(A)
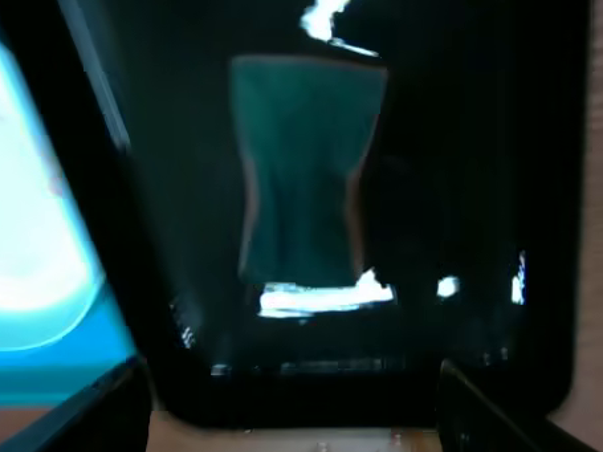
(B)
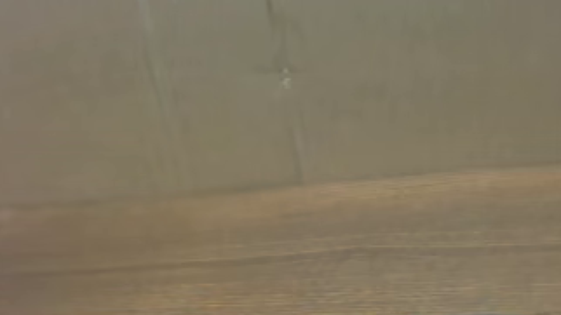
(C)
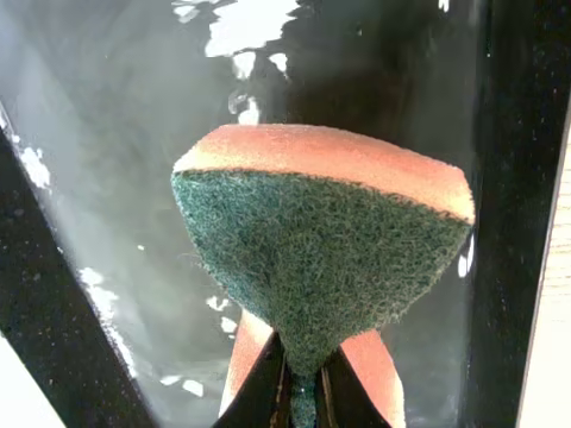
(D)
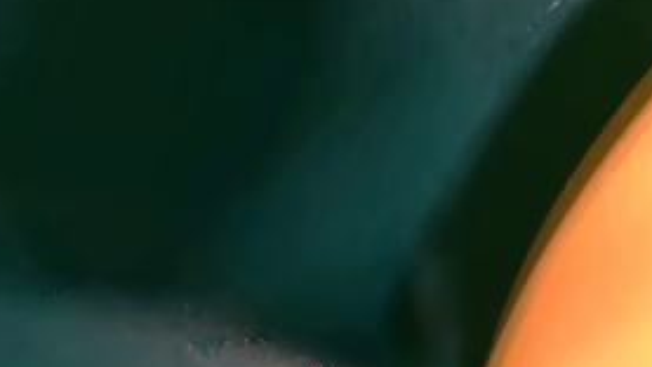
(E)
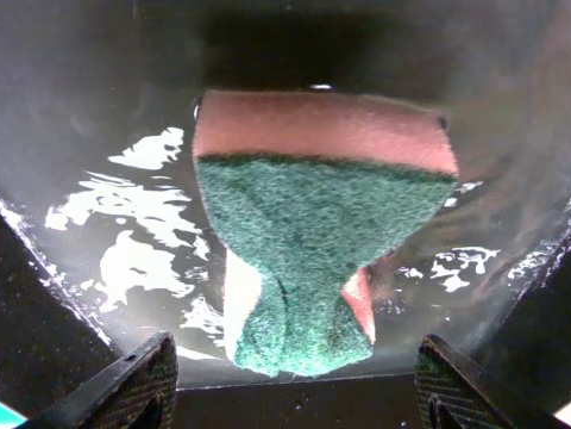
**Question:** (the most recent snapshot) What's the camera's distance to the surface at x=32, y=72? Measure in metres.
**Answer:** 0.083m

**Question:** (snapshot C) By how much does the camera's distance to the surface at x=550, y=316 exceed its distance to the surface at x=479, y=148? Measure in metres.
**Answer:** 0.034m

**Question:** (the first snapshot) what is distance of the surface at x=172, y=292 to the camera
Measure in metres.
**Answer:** 0.219m

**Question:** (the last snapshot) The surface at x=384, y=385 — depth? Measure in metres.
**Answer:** 0.201m

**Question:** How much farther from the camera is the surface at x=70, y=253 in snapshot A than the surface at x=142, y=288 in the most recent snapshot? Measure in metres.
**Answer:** 0.079m

